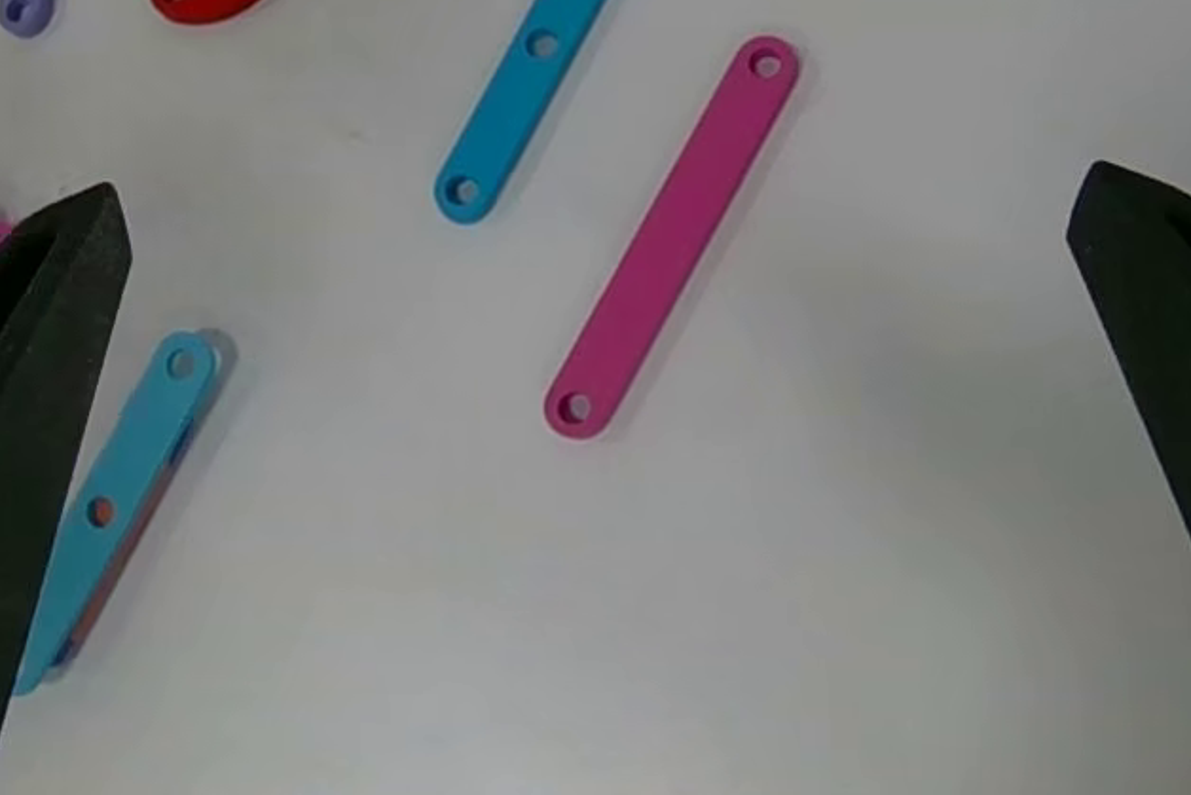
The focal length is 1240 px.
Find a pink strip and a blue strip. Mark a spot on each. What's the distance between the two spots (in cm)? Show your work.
Pink strip: at (729, 137), depth ≈ 35.4 cm
Blue strip: at (526, 80), depth ≈ 37.5 cm
Offset across the image ≈ 6.1 cm
Depth offset = 37.5 - 35.4 = 2.1 cm
Total distance = √(offset across the image² + depth offset²) = √(6.1² + 2.1²) = 6.5 cm
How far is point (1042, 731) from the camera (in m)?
0.302
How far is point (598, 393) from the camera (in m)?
0.346
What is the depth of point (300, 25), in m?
0.409
